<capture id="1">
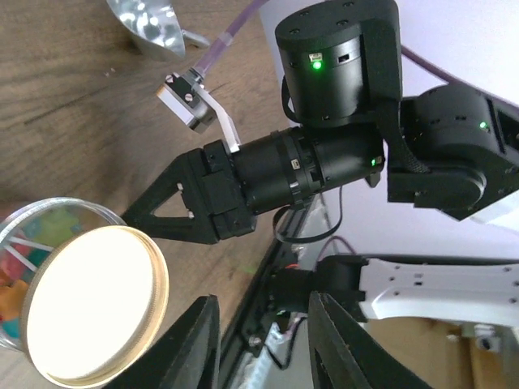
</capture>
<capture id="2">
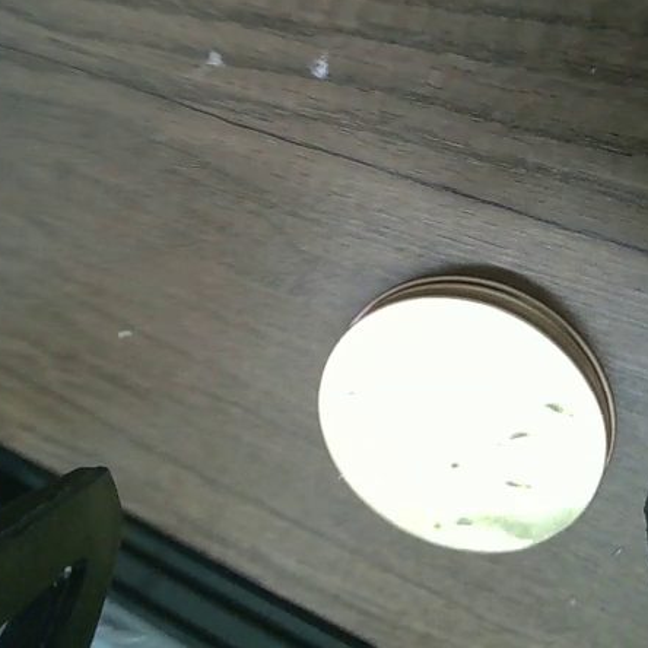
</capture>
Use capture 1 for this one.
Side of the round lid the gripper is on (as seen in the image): right
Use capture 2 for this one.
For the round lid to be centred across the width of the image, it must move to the left.
